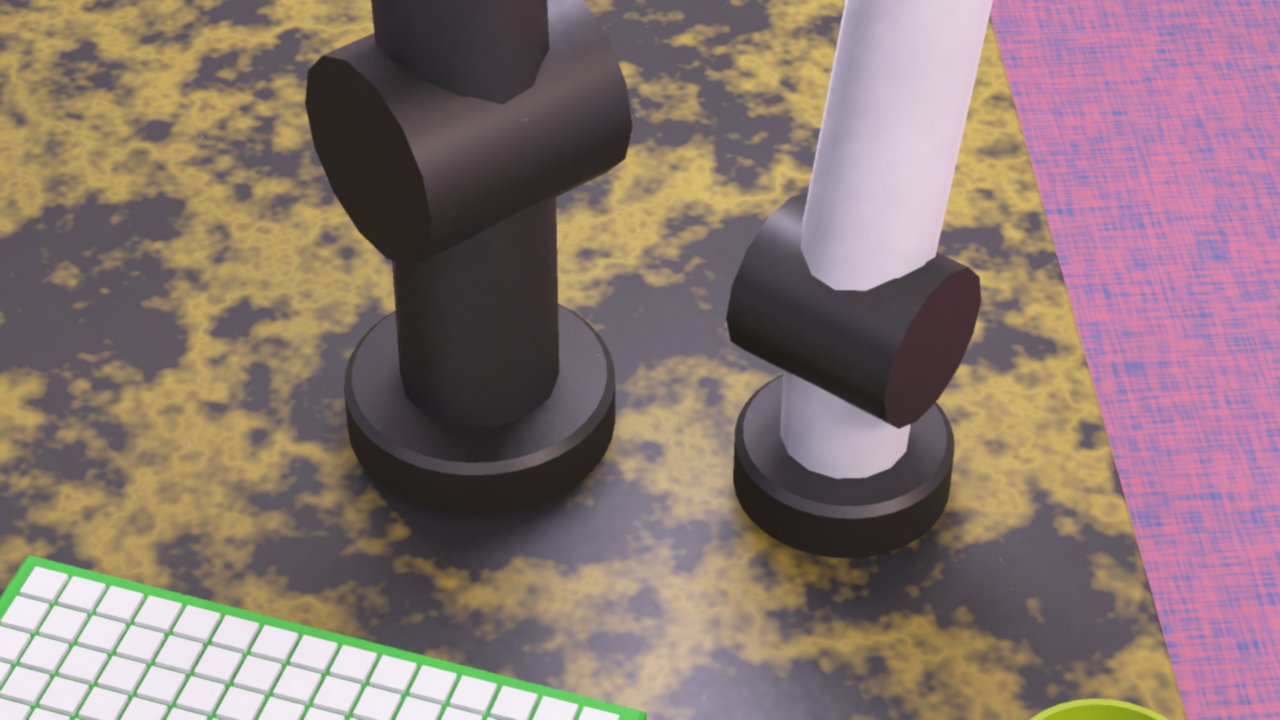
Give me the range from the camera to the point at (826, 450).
The camera is 1.36 metres from the point at (826, 450).
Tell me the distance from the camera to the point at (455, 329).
Around 1.35 metres.
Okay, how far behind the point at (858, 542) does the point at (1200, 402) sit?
by 0.97 metres
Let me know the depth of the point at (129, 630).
Around 1.32 metres.
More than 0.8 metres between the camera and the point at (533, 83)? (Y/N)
Y
